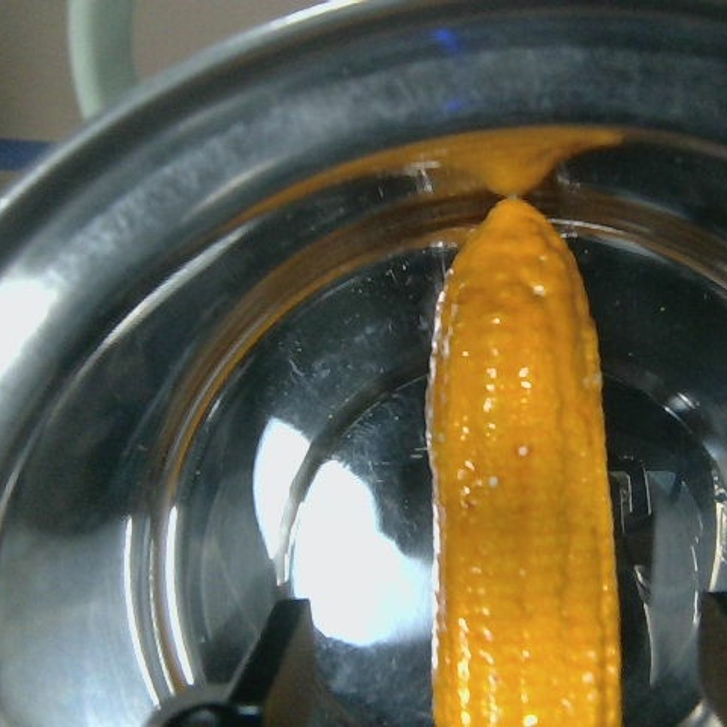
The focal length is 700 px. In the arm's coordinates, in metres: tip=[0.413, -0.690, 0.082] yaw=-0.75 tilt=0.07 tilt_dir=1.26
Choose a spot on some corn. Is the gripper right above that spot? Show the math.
Corn: at (523, 455)
Spot straight below the gripper: (503, 621)
Offset right in the image ≈ 0.004 m
Offset up in the image ≈ 0.039 m
Image right, in the arm's axes = (cos(yaw), sin(yaw)) = (cos(-0.75), sin(-0.75)) = (0.732, -0.682)
Image up, in the arm's axes = (-sin(yaw), cos(yaw)) = (0.682, 0.732)
Move = offset right · image right + offset up · image up = 0.004 · (0.732, -0.682) + 0.039 · (0.682, 0.732) = (0.030, 0.026) m
Target = tip + move = (0.413, -0.690) + (0.030, 0.026) = (0.443, -0.664) m
Distance to move = √(0.030² + 0.026²) = 0.040 m
Lined up (within 0.02 m)? 0.040 ≥ 0.02, so no
